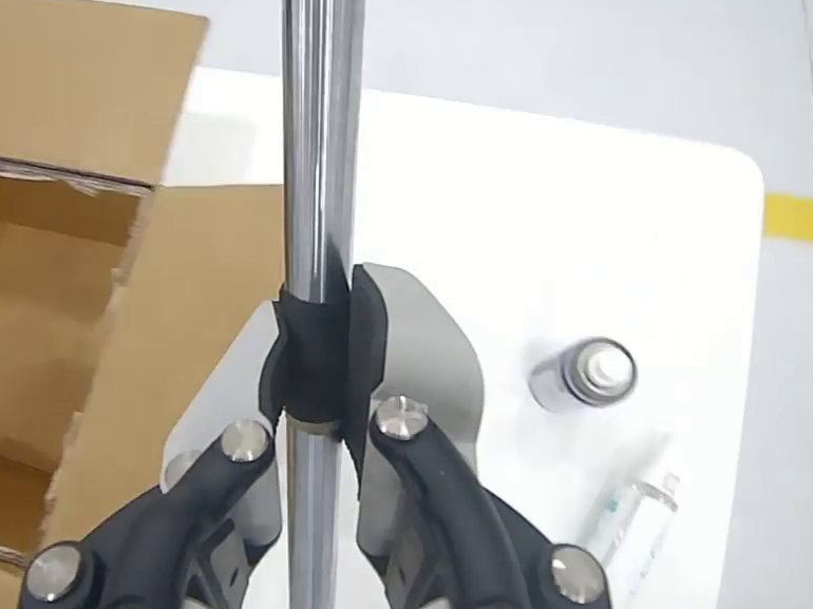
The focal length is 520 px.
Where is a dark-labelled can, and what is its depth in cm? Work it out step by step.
Position in the image: (594, 372)
Edges: (576, 343), (588, 406)
Apparent span = √((588 − 576)² + (406 − 343)²) = 64 px
True span ≈ 3.9 cm
Distance from the camera = focal length × true span / apparent span = 520 × 3.9 / 64 = 31.7 cm
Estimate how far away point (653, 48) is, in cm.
113.6
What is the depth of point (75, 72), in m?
0.34
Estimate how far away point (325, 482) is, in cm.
13.7
